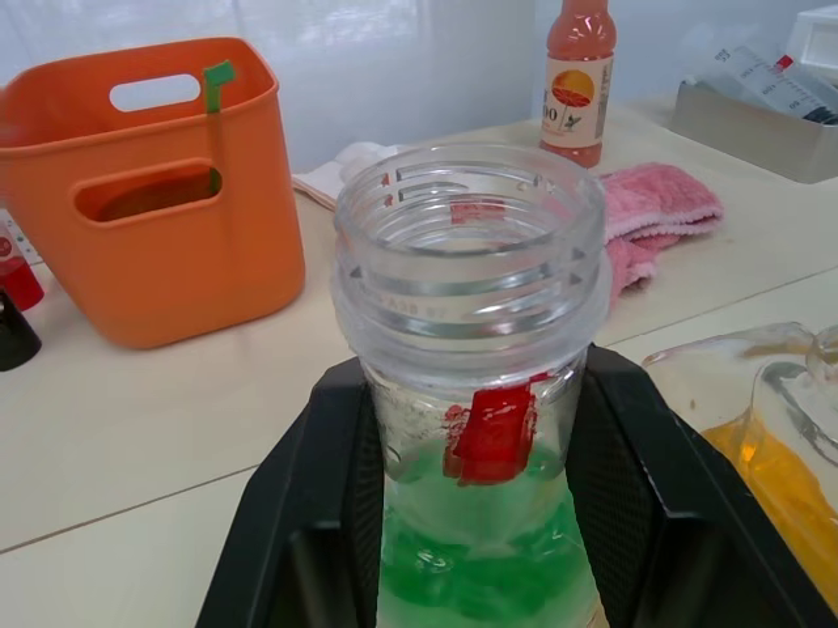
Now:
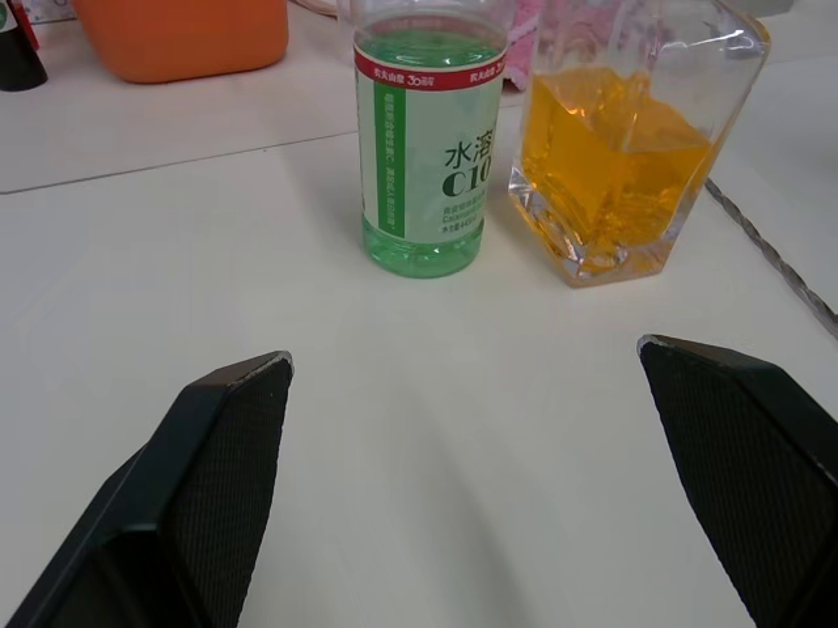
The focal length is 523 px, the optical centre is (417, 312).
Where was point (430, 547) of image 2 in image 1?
out of view
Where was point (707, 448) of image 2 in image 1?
on the gripper
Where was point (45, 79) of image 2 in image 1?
[38, 347]
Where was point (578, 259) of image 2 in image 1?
out of view
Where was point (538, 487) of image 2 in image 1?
out of view
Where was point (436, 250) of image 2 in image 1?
out of view
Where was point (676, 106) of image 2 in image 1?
out of view
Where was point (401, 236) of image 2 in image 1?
out of view
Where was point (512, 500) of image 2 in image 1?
out of view
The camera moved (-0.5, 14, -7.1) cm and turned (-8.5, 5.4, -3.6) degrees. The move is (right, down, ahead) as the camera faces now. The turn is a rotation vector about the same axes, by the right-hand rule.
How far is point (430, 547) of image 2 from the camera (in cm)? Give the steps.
In image 1: out of view, so can't triangulate
Depth ≈ 16.6 cm
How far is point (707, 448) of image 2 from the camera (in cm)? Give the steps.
In image 1: it moves with the camera, so can't triangulate
Depth ≈ 8.0 cm
